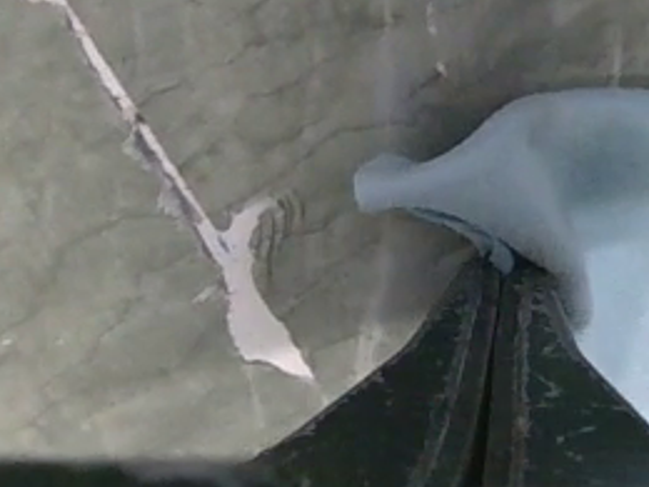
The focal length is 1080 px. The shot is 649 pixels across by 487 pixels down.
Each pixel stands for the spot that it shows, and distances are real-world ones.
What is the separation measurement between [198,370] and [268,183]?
30 millimetres

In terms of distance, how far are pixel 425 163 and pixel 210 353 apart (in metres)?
0.04

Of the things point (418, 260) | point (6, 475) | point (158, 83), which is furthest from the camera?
point (418, 260)

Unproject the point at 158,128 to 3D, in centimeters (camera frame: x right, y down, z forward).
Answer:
(-1.8, -1.3, 12.8)

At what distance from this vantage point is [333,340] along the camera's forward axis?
0.15 metres

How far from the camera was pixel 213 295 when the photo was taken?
0.14 metres

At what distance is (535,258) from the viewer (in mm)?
140

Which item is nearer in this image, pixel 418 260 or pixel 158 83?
pixel 158 83

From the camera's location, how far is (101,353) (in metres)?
0.15

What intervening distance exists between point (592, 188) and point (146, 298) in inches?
2.33

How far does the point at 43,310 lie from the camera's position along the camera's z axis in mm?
141

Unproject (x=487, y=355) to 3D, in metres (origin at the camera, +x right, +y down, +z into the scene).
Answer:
(0.016, 0.011, 0.107)

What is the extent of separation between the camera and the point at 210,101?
0.13m

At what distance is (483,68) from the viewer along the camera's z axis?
0.429 ft

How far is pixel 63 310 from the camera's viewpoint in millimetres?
141

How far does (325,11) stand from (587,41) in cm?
3.4

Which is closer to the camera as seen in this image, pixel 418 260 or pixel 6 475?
pixel 6 475

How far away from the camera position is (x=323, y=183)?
0.14 metres

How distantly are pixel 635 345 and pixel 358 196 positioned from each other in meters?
0.06

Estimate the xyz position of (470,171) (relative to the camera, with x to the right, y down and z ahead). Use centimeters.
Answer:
(1.9, -0.9, 13.5)

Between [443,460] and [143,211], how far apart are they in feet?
0.21

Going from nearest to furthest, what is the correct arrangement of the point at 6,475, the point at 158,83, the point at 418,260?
the point at 6,475
the point at 158,83
the point at 418,260
